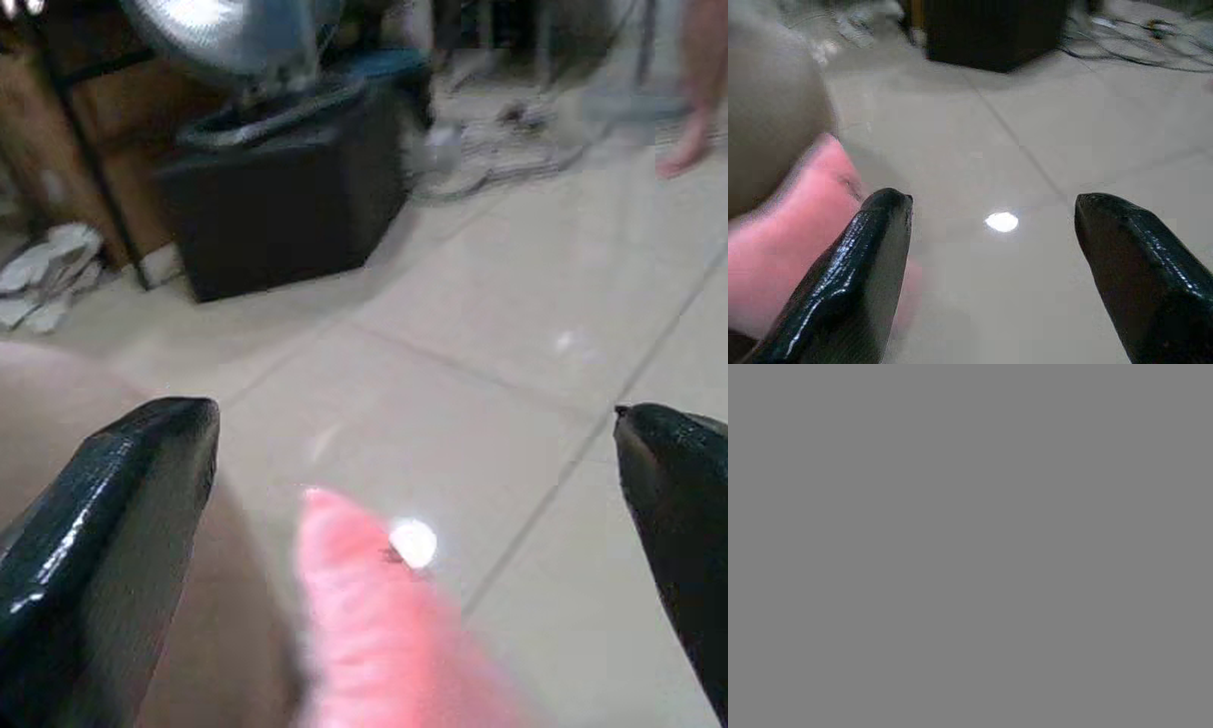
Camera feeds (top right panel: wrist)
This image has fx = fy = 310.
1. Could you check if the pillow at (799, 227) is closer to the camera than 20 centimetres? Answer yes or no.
no
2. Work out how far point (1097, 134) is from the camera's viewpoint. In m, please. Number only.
0.972
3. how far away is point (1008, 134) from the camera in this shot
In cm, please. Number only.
97.0
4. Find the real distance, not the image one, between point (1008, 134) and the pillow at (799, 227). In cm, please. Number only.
71.1
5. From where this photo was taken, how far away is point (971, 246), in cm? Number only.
71.7
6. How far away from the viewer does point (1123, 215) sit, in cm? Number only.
7.6
